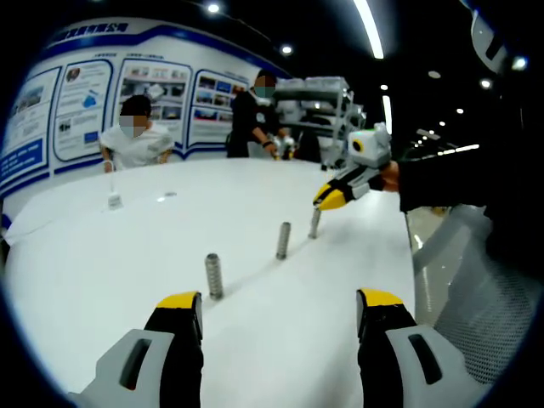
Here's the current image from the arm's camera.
Measured from the camera, point [218, 157] is 249 centimetres away.
The image puts point [173, 286] at a depth of 18 centimetres.
Measured from the camera, point [351, 108] is 248 centimetres away.
Point [393, 274] lies at roughly 24 centimetres from the camera.
The estimated distance from point [173, 286] to point [358, 127] is 378 centimetres.
Given point [314, 125] and point [358, 127], the farther one from the lens is point [358, 127].
